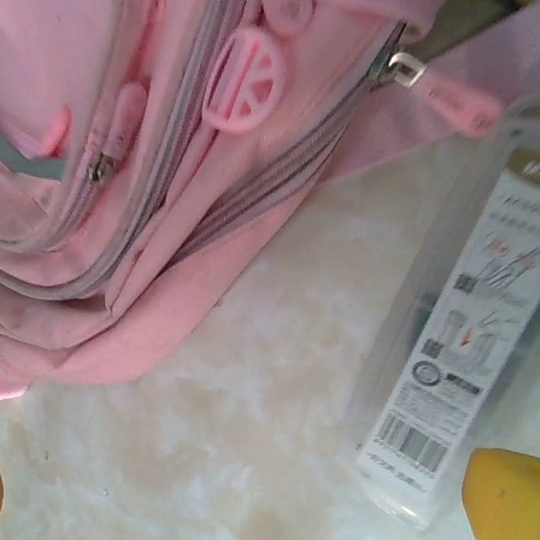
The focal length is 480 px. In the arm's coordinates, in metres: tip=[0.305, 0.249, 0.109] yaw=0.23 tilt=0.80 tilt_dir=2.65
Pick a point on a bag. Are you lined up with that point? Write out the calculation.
Bag: pixel (107, 153)
Where the gripper would land if lowered straight down: (379, 409)
Error right in the picture ≈ -0.099 m
Error up in the picture ≈ 0.097 m
Picture right, in the arm's axes = (cos(yaw), sin(yaw)) = (cos(0.23), sin(0.23)) = (0.974, 0.228)
Picture up, in the arm's axes = (-sin(yaw), cos(yaw)) = (-0.228, 0.974)
Move = error right × picture right + error up × picture up = -0.099 × (0.974, 0.228) + 0.097 × (-0.228, 0.974) = (-0.119, 0.072) m
Target = tip + move = (0.305, 0.249) + (-0.119, 0.072) = (0.186, 0.321) m
Distance to move = √((-0.119)² + 0.072²) = 0.139 m
Lined up (within 0.02 m)? 0.139 ≥ 0.02, so no
